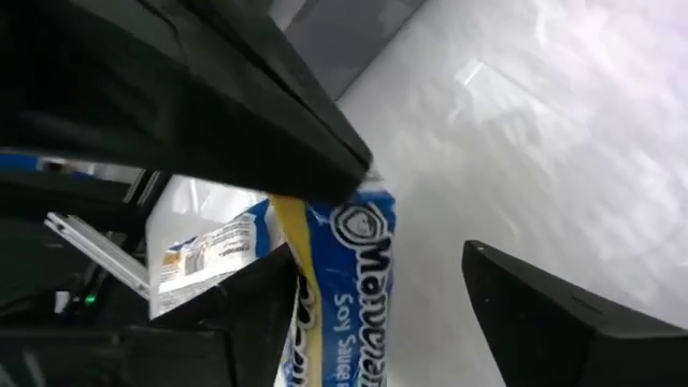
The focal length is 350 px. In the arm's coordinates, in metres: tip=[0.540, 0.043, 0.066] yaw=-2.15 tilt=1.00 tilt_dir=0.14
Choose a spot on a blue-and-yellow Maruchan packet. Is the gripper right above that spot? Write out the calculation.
Blue-and-yellow Maruchan packet: at (338, 237)
Where the gripper would land: (469, 270)
Offset right in the image ≈ 0.013 m (measured in the arm's xy plane; from this camera angle, the point appears left of the landing spot)
Offset up in the image ≈ 0.000 m
Image right, in the arm's axes = (cos(yaw), sin(yaw)) = (cos(-2.15), sin(-2.15)) = (-0.547, -0.837)
Image up, in the arm's axes = (-sin(yaw), cos(yaw)) = (0.837, -0.547)
Move = offset right × image right + offset up × image up = 0.013 × (-0.547, -0.837) + 0.000 × (0.837, -0.547) = (-0.007, -0.011) m
Target = tip + move = (0.540, 0.043) + (-0.007, -0.011) = (0.533, 0.032) m
Distance to move = √((-0.007)² + (-0.011)²) = 0.013 m
Lined up (within 0.02 m)? 0.013 < 0.02, so yes
